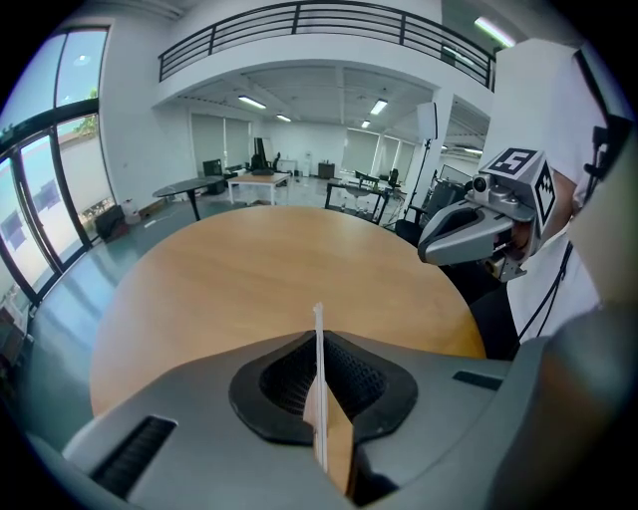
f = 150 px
The range from the camera to the spot at (293, 279) is 334 millimetres.
The estimated distance from the spot at (212, 311) to the spot at (221, 197) is 4014 millimetres.
The spot at (221, 197) is at a depth of 3220 millimetres.
Comparing the spot at (321, 279) and the spot at (348, 228), the more distant object is the spot at (348, 228).
The spot at (291, 194) lies at roughly 3896 millimetres from the camera.
From the camera's viewpoint, the closer of the spot at (212, 311) and the spot at (256, 164) is the spot at (212, 311).
The real-world distance between the spot at (293, 279) and the spot at (291, 194) is approximately 4052 millimetres.
